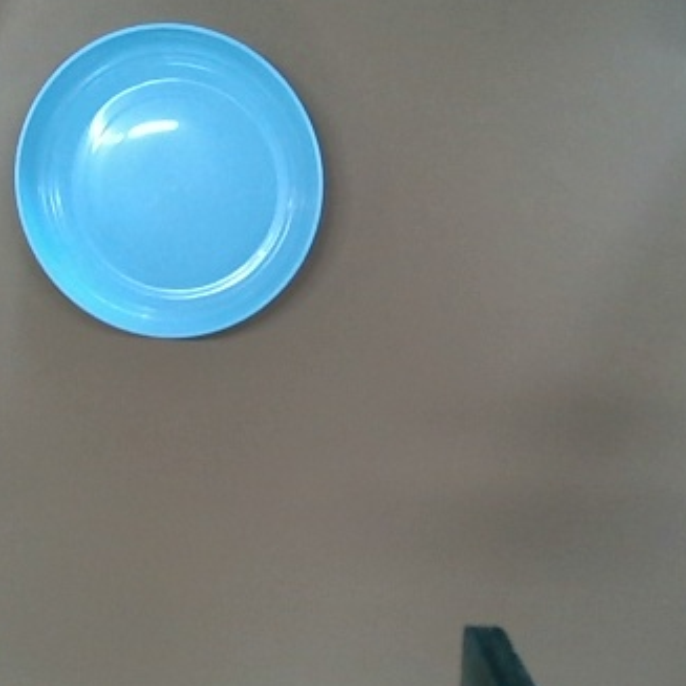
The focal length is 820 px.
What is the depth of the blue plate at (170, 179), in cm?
52.5
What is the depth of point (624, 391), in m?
0.561
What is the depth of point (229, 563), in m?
0.588
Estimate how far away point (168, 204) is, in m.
0.541
